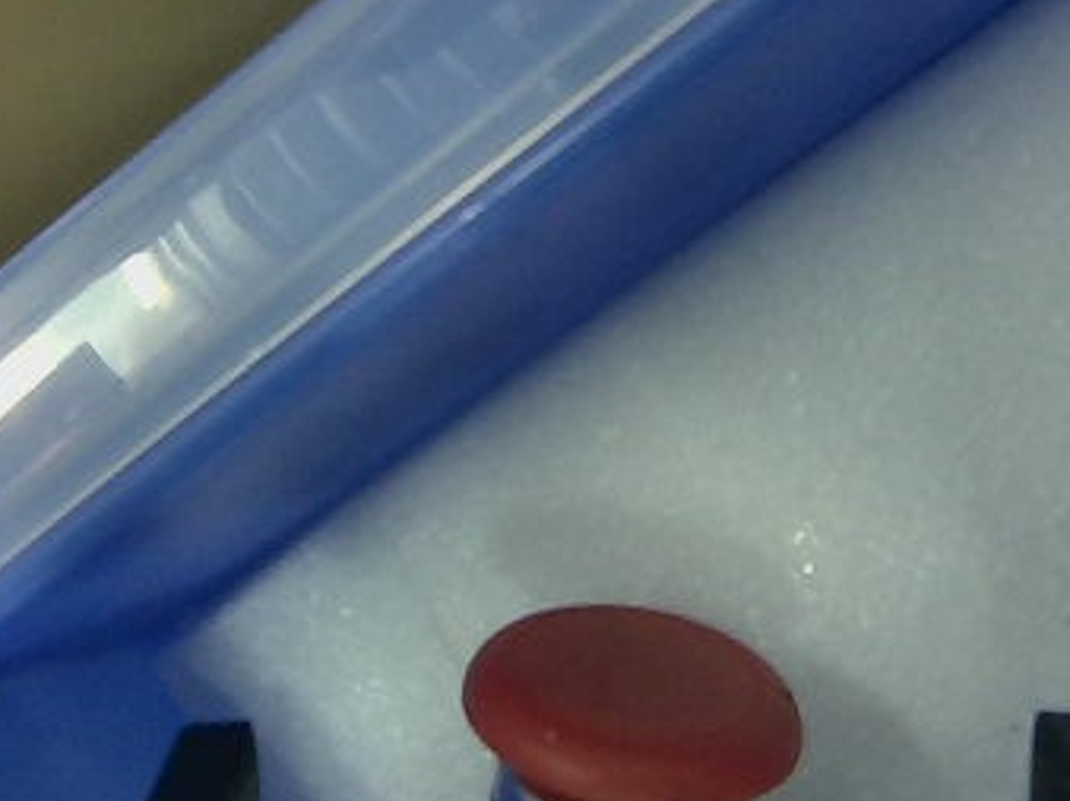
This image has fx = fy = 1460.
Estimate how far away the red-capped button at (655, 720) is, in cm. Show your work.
Real span ≈ 3.9 cm
Opposite edges: (470, 720), (799, 720)
Span in pixels = 799 - 470 = 329 px
Distance = focal length × real span / span in pixels = 1460 × 3.9 / 329 = 17.3 cm
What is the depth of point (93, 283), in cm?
16.6
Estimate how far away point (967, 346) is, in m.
0.18
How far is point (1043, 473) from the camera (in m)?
0.18
